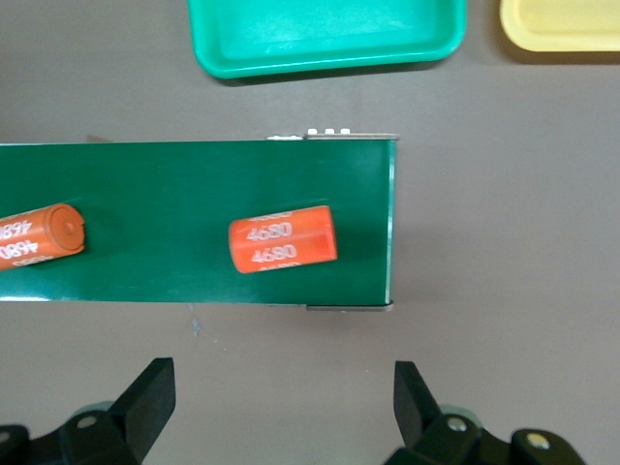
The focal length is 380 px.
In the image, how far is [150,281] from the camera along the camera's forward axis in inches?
13.71

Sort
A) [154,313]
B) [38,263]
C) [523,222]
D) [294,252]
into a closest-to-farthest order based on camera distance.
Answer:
[294,252], [38,263], [523,222], [154,313]

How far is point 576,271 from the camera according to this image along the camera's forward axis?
15.84 inches

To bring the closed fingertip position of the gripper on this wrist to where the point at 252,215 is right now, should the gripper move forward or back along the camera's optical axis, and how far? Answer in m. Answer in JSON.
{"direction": "forward", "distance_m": 0.171}

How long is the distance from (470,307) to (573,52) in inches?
10.79

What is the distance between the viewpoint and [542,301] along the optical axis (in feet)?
1.349

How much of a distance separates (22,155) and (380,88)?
0.339 meters

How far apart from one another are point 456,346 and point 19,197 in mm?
472

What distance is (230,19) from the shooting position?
0.366m

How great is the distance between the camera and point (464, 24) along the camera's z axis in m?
0.339

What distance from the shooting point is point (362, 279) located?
0.343 meters

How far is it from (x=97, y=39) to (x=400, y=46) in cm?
30.5

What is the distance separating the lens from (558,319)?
0.415m

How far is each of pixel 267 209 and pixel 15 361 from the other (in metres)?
0.395

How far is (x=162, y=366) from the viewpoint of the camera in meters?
0.139

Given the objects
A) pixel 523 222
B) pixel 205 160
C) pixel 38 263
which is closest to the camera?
pixel 205 160

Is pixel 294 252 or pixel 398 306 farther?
pixel 398 306

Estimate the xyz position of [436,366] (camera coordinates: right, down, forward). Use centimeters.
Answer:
(14.4, 15.4, 43.4)

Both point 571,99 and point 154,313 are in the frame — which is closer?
point 571,99

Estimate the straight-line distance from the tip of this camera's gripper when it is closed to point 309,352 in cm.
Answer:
28.5

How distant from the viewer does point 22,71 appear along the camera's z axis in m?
0.389

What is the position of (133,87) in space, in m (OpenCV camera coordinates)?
(-0.186, -0.152, 0.386)

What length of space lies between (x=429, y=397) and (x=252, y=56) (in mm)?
355

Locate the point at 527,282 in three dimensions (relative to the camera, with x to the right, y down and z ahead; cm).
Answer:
(23.6, 5.3, 40.8)

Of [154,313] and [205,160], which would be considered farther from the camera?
[154,313]

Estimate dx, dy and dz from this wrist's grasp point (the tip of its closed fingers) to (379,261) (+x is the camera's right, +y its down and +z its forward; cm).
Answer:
(7.1, -3.5, 17.7)

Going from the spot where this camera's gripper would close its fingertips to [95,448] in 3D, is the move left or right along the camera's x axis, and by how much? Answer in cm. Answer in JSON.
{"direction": "left", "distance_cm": 4.5}
